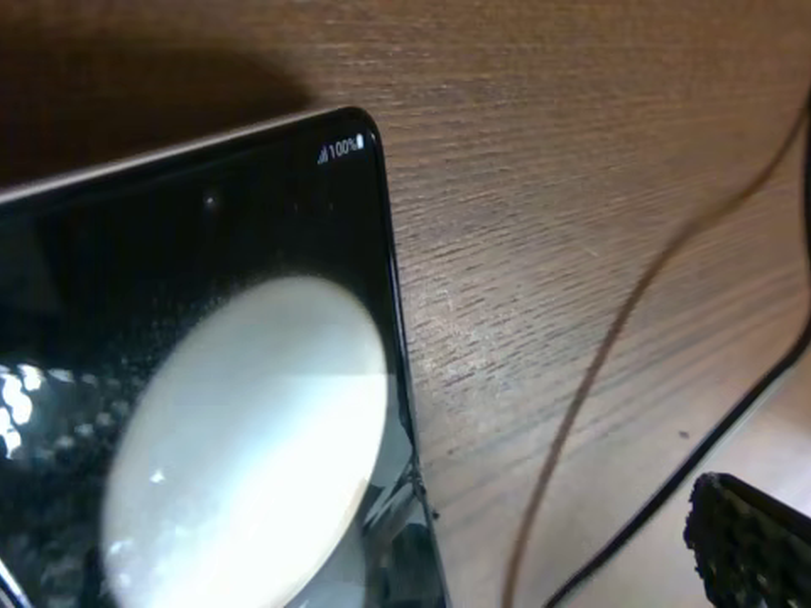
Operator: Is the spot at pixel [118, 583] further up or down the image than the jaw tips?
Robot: Down
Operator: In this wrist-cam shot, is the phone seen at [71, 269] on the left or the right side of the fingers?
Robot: Left
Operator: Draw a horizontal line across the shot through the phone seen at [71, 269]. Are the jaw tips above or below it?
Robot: Below
